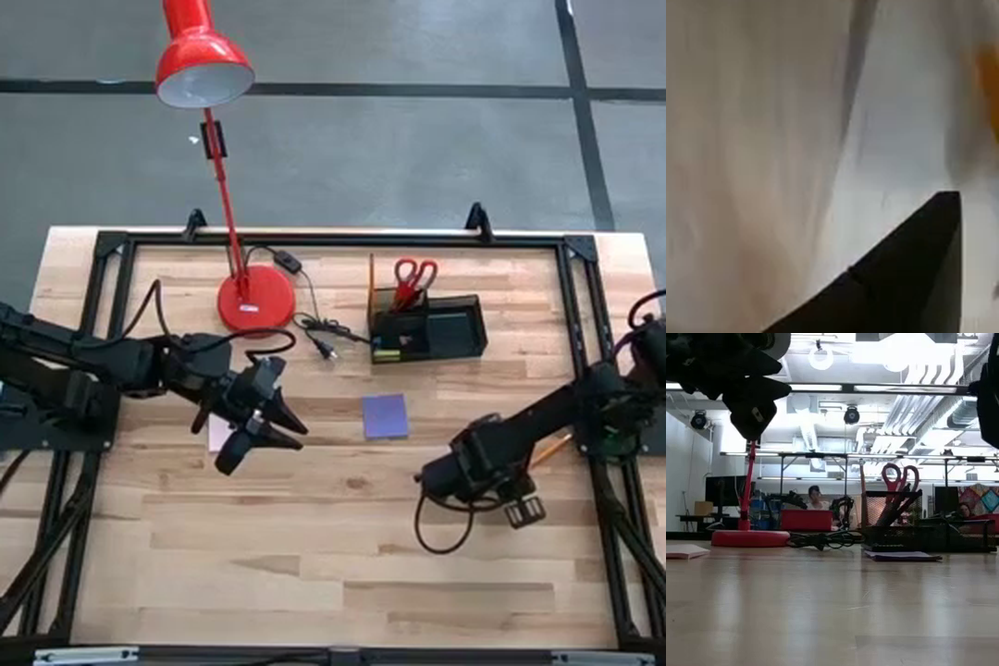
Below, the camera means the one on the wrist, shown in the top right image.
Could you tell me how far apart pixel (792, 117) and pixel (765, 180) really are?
approx. 1.8 centimetres
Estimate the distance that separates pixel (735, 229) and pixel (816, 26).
approx. 5.5 centimetres
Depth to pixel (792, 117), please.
approx. 10.4 centimetres
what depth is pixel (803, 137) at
approx. 10.7 centimetres
